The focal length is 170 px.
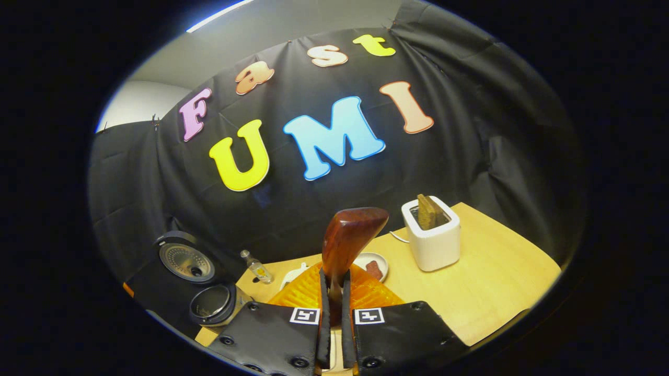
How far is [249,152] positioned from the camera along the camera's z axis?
2.240ft

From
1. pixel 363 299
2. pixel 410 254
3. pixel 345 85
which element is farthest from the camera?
pixel 345 85

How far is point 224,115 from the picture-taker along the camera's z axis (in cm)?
62.9

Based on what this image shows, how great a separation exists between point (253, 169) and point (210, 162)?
0.27m

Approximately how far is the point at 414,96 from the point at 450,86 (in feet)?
0.80

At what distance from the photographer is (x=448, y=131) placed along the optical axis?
59.6 cm

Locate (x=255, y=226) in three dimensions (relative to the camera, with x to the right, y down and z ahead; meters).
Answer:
(-0.399, 0.197, 0.750)

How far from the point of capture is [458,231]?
0.30m

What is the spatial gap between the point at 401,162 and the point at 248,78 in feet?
3.04

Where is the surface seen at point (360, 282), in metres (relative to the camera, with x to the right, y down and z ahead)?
(0.017, 0.073, 0.102)

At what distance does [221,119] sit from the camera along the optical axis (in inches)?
24.78

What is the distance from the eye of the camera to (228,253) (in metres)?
0.78

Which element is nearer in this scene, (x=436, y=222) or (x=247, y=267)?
(x=436, y=222)

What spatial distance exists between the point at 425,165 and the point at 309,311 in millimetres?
738

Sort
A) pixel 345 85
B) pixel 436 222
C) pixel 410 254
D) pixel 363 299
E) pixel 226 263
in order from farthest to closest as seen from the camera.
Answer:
pixel 226 263 → pixel 345 85 → pixel 410 254 → pixel 436 222 → pixel 363 299

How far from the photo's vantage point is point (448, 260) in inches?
12.96

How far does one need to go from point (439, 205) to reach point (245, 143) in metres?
0.81

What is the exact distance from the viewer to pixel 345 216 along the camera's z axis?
0.289 feet

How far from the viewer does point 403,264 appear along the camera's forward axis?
449mm

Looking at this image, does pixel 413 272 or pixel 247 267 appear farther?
pixel 247 267

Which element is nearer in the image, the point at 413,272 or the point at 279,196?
the point at 413,272

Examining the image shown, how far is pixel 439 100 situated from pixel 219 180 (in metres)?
1.15

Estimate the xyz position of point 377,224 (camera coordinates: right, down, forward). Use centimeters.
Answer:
(2.2, 2.0, 8.8)
